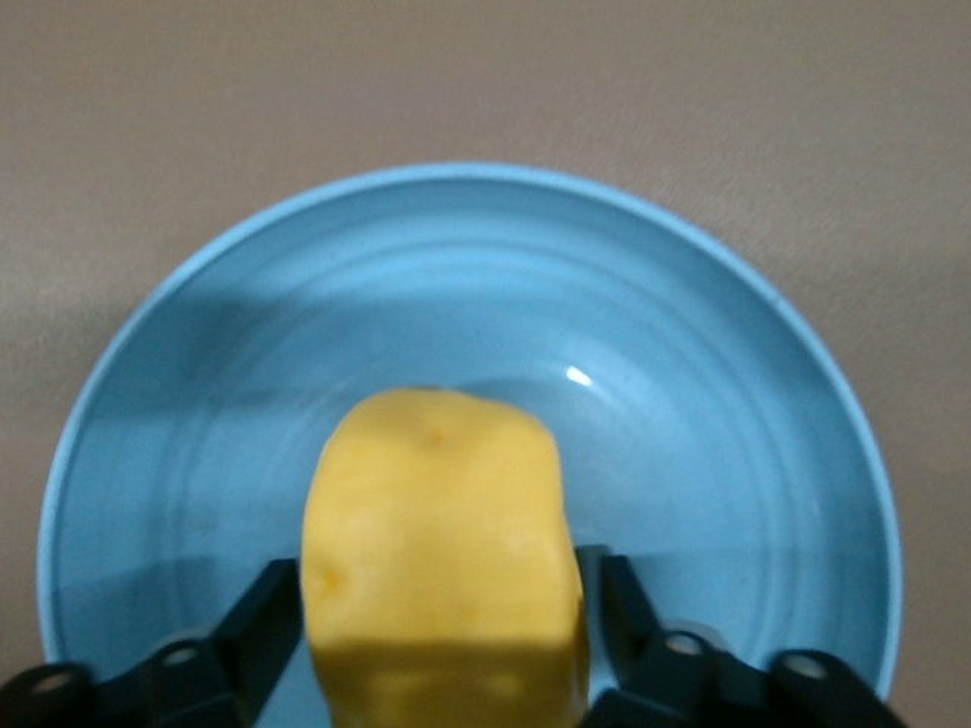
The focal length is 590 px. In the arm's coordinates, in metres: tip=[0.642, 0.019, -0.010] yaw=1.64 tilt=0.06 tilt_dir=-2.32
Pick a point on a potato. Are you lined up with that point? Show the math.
Potato: pixel (442, 531)
Where the gripper would land: (450, 580)
Error right in the image ~ 0.005 m
Error up in the image ~ 0.034 m
Image right, in the arm's axes = (cos(yaw), sin(yaw)) = (cos(1.64), sin(1.64)) = (-0.069, 0.998)
Image up, in the arm's axes = (-sin(yaw), cos(yaw)) = (-0.998, -0.069)
Move = error right * image right + error up * image up = 0.005 * (-0.069, 0.998) + 0.034 * (-0.998, -0.069) = (-0.034, 0.003) m
Target = tip + move = (0.642, 0.019) + (-0.034, 0.003) = (0.608, 0.022) m
Length of the move = sqrt((-0.034)**2 + 0.003**2) = 0.034 m
Lined up (within 0.02 m)? 0.034 >= 0.02, so no
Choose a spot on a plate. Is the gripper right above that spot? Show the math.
Plate: pixel (683, 381)
Where the gripper would land: (450, 580)
Error right in the image ~ 0.059 m
Error up in the image ~ 0.057 m
Image right, in the arm's axes = (cos(yaw), sin(yaw)) = (cos(1.64), sin(1.64)) = (-0.069, 0.998)
Image up, in the arm's axes = (-sin(yaw), cos(yaw)) = (-0.998, -0.069)
Move = error right * image right + error up * image up = 0.059 * (-0.069, 0.998) + 0.057 * (-0.998, -0.069) = (-0.061, 0.055) m
Target = tip + move = (0.642, 0.019) + (-0.061, 0.055) = (0.581, 0.074) m
Length of the move = sqrt((-0.061)**2 + 0.055**2) = 0.082 m
Lined up (within 0.02 m)? 0.082 >= 0.02, so no
